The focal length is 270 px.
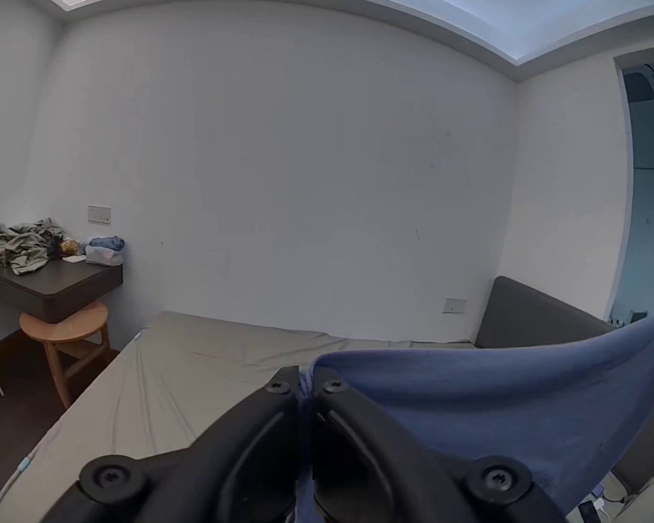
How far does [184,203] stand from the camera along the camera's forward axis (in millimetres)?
1224

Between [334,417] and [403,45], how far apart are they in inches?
68.84

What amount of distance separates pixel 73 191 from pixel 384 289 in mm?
1955

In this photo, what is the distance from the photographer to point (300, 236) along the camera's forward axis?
1.350m

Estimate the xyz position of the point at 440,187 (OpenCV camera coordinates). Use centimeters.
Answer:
(64.6, -41.0, 139.8)

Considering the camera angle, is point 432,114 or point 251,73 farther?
point 432,114

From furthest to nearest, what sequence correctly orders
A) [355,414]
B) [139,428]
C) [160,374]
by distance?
[160,374] > [139,428] > [355,414]

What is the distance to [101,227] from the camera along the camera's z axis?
3.831 ft

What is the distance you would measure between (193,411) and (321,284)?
885 mm

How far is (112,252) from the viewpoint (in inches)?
43.16

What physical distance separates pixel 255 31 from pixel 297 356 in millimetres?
1706

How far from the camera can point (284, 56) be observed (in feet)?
3.662

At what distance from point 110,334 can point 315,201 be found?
1542 mm

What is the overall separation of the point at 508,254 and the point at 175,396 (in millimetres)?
1926

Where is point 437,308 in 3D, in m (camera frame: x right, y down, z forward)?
(0.683, 0.289, 1.570)

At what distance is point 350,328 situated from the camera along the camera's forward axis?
1511mm

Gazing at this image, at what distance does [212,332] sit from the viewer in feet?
4.112

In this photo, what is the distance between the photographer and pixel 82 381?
0.807m

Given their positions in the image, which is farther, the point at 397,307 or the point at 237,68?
the point at 397,307

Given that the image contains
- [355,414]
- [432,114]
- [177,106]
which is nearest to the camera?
[355,414]

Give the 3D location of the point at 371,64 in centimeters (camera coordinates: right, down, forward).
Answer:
(26.7, -105.7, 118.7)

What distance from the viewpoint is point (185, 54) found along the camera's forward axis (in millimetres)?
1020

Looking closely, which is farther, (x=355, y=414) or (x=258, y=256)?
(x=258, y=256)
